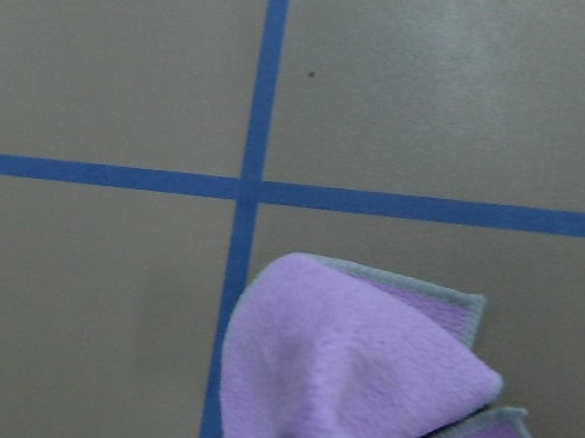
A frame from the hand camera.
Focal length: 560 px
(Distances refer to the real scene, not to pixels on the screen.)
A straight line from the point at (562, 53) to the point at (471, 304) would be 4.5in long.
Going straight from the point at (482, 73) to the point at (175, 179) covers 5.6in.
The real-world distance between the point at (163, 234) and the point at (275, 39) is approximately 4.1in.
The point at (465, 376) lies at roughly 7.8in from the camera.
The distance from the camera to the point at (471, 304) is 8.8in.
